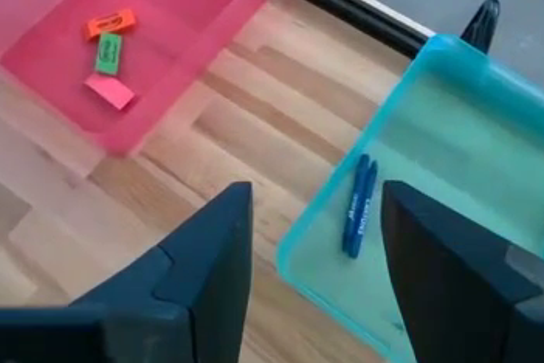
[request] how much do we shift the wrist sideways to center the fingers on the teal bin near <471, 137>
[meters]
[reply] 0.173 meters right.
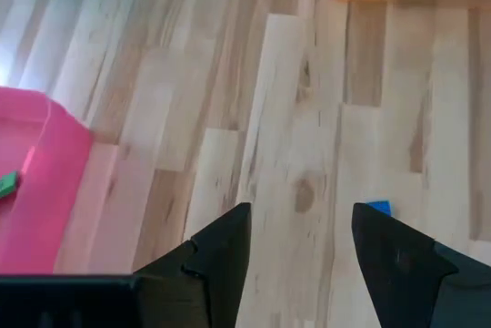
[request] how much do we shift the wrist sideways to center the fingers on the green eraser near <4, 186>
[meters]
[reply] 0.283 meters left.
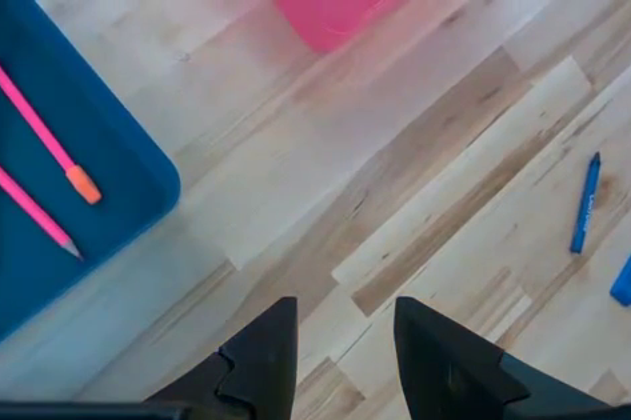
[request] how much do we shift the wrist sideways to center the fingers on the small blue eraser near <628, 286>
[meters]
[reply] 0.263 meters right.
